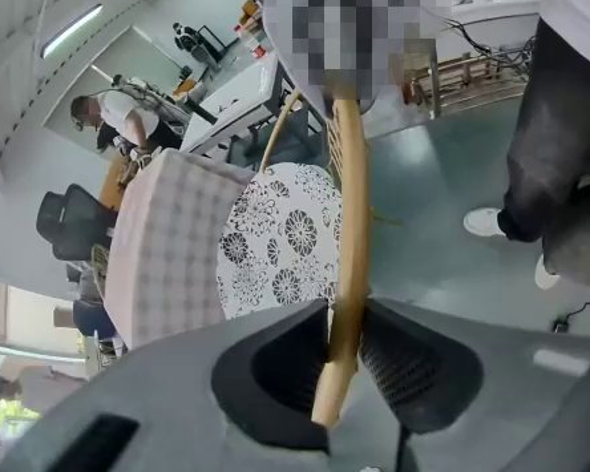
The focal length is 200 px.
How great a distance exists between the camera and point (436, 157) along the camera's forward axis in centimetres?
68.1

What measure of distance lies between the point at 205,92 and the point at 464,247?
18.493 ft

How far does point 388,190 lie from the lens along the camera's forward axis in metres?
0.80

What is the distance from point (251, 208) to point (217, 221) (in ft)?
0.84

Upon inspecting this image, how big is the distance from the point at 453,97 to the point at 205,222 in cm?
148.3

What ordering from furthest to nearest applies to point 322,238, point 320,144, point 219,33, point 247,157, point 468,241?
point 219,33 > point 247,157 > point 320,144 > point 468,241 > point 322,238

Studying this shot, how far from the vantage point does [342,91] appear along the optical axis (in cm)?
11.4

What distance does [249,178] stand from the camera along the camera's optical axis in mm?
843

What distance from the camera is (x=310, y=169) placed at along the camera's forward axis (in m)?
0.43

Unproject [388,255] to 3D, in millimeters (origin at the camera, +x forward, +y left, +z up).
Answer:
(747, -368, -89)

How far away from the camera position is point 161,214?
0.59 m

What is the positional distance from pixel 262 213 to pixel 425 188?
2.156 ft

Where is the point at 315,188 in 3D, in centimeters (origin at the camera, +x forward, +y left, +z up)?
(41.8, -4.2, 10.2)

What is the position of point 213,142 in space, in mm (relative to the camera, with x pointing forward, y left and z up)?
(992, 449, 471)

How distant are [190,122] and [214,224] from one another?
0.87 meters

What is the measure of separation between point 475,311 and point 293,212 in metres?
0.69

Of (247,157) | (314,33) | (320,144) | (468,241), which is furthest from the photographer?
(247,157)

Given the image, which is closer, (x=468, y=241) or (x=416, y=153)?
(x=468, y=241)

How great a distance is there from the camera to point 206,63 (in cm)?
427.6

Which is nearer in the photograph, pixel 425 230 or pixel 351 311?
pixel 351 311

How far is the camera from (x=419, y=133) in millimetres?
746

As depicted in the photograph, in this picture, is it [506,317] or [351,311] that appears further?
[506,317]

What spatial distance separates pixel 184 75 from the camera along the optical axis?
4340mm
